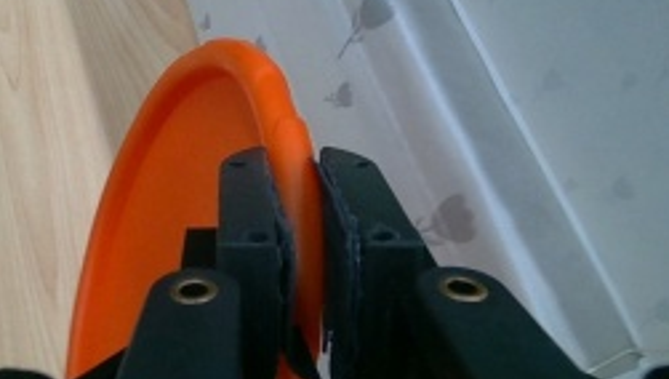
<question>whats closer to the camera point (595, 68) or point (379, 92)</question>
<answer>Point (379, 92).</answer>
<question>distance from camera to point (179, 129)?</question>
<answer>0.20 metres.</answer>
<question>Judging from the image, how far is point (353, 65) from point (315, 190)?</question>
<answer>0.16 metres.</answer>
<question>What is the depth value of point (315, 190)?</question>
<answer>0.11 metres.</answer>
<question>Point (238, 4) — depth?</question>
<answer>0.36 metres.</answer>
